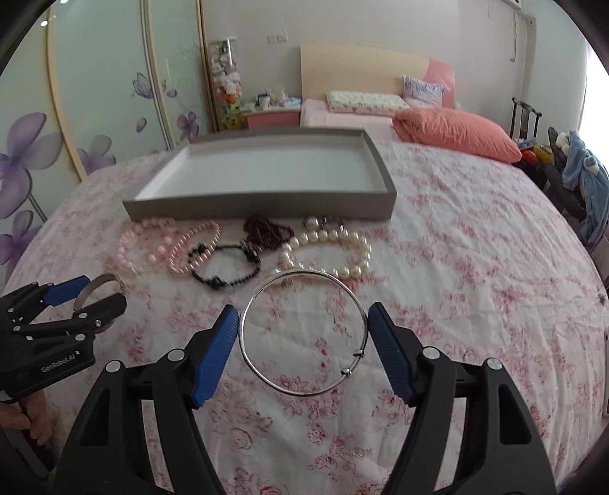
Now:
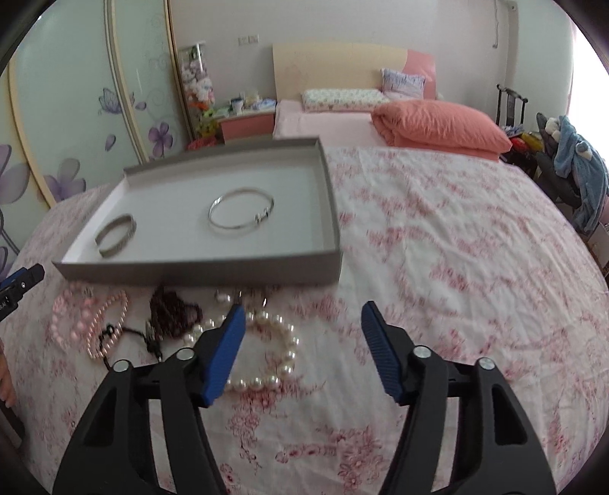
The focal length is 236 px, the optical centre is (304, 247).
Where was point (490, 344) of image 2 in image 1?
[494, 270]
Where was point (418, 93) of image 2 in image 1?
[436, 102]
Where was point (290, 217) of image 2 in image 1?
[349, 181]
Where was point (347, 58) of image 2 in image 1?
[371, 63]
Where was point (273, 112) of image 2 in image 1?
[298, 110]
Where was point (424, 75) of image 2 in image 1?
[443, 84]
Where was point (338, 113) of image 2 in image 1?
[361, 115]
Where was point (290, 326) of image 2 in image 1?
[364, 239]
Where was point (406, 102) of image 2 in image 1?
[426, 109]
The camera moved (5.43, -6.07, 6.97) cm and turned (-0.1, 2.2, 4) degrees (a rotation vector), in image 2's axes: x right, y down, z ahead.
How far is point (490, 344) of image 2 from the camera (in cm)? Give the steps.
Same point in image 1: (494, 270)
Lens distortion: too large to triangulate
Estimated depth ≈ 12.0 cm
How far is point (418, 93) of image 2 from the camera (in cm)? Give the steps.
Same point in image 1: (436, 102)
Lens distortion: too large to triangulate
Estimated depth ≈ 157.4 cm
